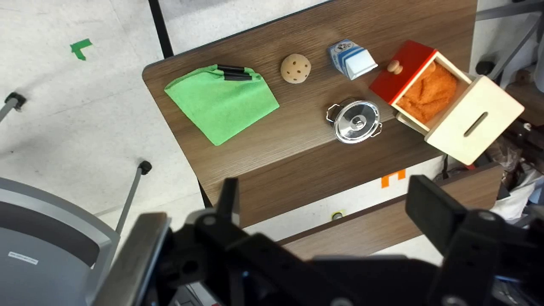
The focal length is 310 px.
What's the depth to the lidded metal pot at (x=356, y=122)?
about 62.5cm
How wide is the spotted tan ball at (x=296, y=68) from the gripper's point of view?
about 5.0cm
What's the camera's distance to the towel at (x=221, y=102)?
about 57.4cm
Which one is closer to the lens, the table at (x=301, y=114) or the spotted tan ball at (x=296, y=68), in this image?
the spotted tan ball
